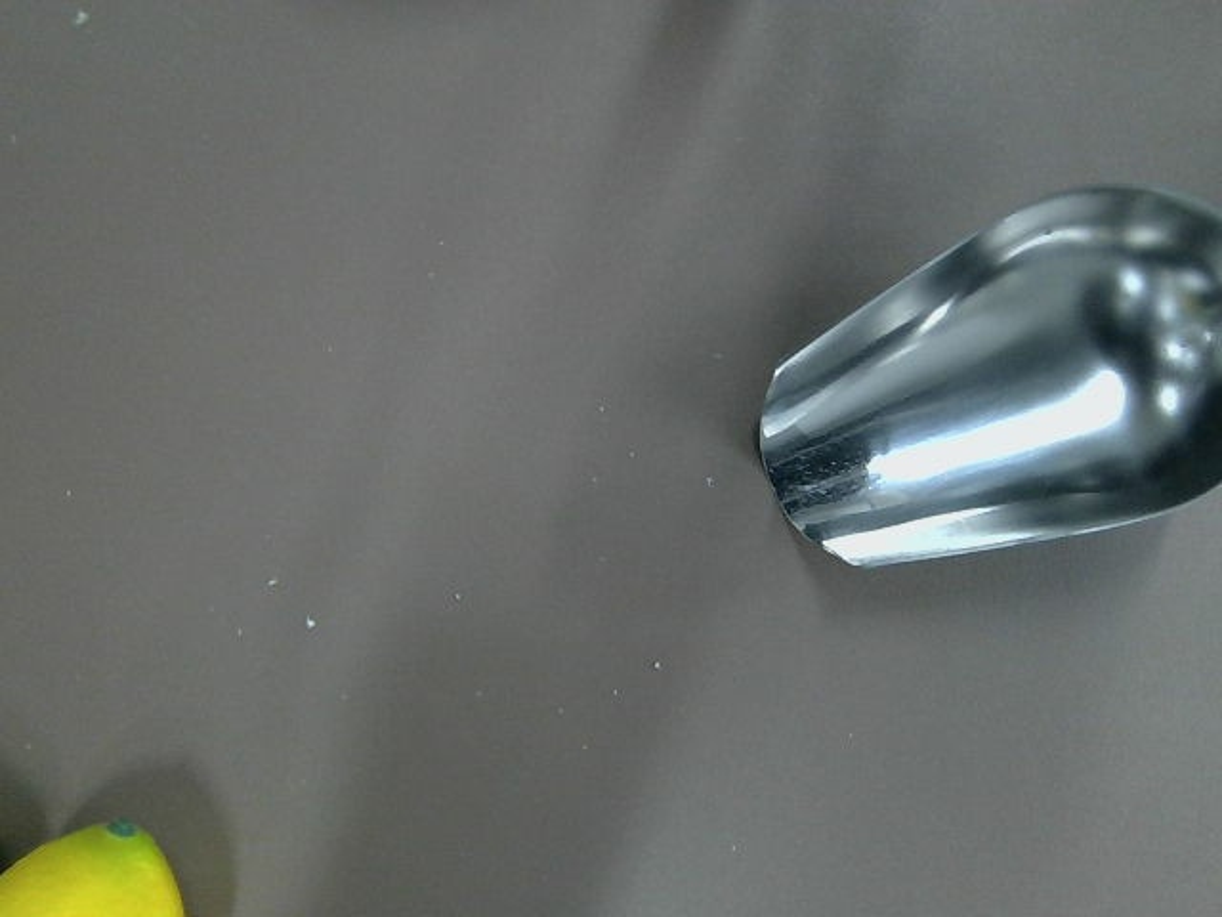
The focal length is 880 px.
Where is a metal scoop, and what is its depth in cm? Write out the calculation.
Pixel: (993, 447)
Endpoints: (975, 236), (1023, 542)
Size in the image = √((1023 - 975)² + (542 - 236)²) = 310 px
True size ≈ 9.6 cm
Distance = focal length × true size / size in the image = 880 × 9.6 / 310 = 27.3 cm
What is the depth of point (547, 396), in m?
0.30
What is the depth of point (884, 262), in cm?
30.1
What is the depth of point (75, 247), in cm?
32.5
